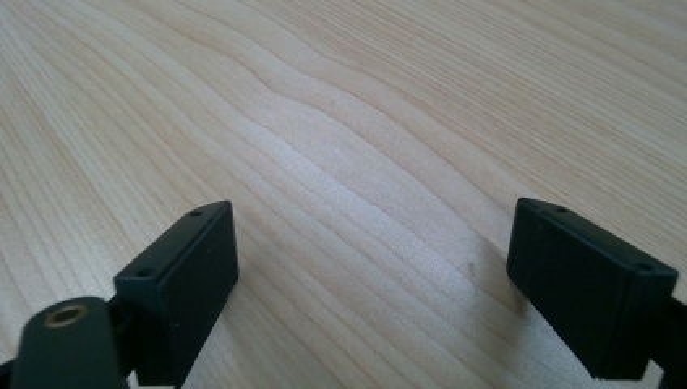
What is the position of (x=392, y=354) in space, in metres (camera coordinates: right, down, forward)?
(0.013, 0.042, 0.092)

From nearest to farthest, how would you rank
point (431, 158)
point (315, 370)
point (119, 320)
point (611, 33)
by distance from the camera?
point (119, 320)
point (315, 370)
point (431, 158)
point (611, 33)

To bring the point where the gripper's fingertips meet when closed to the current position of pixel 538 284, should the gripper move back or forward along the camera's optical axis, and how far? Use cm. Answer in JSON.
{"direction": "back", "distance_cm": 3.4}

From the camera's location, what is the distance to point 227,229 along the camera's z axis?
0.271 ft

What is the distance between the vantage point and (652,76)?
0.143 meters

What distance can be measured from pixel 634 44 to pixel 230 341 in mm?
198

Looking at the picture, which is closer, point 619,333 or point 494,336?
point 619,333

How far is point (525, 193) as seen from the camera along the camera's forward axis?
0.116m

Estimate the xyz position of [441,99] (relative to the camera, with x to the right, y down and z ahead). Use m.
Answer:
(0.038, -0.036, 0.136)

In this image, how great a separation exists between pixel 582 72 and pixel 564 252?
0.363 ft

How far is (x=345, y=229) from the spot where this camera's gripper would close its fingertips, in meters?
0.009

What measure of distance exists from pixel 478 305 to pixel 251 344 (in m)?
0.063

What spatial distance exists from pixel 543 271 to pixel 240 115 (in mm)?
108

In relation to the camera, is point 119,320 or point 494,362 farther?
point 494,362

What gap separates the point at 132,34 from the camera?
0.152 m

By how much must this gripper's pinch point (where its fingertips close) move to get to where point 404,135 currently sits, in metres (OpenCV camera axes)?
(0.013, -0.028, 0.015)

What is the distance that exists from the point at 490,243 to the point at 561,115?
64mm

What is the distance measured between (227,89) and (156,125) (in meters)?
0.029

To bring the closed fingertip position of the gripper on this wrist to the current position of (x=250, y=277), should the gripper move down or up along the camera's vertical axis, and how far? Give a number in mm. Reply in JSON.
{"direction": "down", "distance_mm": 18}

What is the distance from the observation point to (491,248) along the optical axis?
0.107m

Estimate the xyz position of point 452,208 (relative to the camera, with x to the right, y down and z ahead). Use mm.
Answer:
(35, 5, 113)

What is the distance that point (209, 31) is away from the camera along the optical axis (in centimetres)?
15.4

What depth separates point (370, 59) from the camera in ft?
0.480

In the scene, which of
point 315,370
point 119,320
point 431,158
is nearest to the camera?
point 119,320

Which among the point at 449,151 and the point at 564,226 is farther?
the point at 449,151

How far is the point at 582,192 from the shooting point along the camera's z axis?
11.7cm

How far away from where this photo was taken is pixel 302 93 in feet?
0.448
